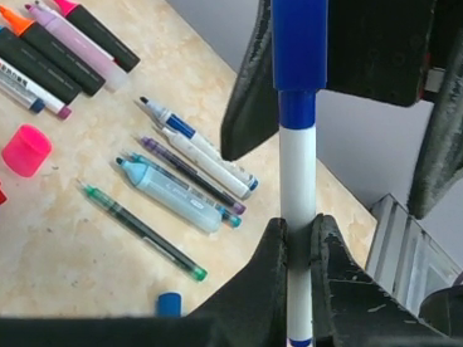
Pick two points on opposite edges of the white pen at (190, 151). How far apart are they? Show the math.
Real span ≈ 10.7 cm
Endpoints: (159, 126), (247, 196)
Span in the image = √((247 - 159)² + (196 - 126)²) = 112 px
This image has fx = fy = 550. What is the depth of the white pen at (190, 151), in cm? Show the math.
Distance from the camera = focal length · real span / span in the image = 550 · 10.7 / 112 = 52.5 cm
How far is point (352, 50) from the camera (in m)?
0.21
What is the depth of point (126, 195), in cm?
43.7
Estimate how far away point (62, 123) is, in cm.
43.1
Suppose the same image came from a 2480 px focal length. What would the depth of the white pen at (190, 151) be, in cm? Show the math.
Distance from the camera = focal length · real span / span in the image = 2480 · 10.7 / 112 = 236.9 cm
